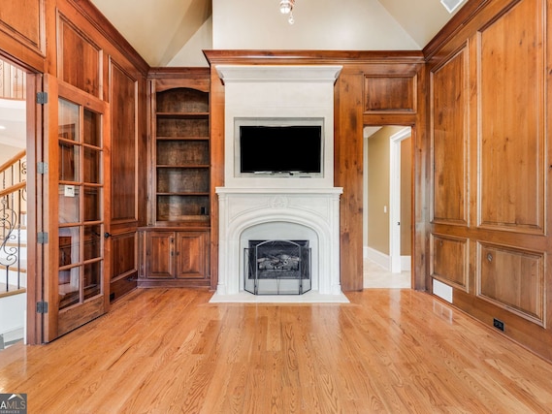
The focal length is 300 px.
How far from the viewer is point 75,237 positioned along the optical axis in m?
2.81

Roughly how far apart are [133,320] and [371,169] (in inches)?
212

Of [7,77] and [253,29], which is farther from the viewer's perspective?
[7,77]

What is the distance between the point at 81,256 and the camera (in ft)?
9.35

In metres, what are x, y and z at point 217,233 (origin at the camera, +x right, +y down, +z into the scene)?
(-0.78, 0.35, 4.00)

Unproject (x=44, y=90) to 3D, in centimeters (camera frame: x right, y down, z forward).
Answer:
(-192, -96, 248)

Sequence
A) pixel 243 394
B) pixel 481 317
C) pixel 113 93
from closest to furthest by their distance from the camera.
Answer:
1. pixel 243 394
2. pixel 481 317
3. pixel 113 93

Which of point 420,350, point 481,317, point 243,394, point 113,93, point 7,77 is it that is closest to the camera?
point 243,394

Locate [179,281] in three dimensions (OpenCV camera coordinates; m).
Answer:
(-1.35, 1.05, 4.22)

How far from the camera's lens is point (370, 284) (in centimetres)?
446

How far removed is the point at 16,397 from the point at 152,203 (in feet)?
9.21

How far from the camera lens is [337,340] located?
258cm

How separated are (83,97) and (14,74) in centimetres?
476

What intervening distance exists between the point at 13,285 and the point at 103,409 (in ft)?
9.38

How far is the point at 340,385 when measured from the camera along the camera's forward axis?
1.94 metres

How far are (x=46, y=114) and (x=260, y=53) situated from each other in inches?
101

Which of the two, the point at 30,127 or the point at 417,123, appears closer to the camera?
the point at 30,127

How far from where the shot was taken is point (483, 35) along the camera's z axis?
2.98 m

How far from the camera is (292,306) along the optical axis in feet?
11.3

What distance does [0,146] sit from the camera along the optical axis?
23.5 ft

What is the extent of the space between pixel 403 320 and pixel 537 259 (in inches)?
49.6

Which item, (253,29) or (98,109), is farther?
(253,29)

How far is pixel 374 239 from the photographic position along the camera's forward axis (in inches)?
249
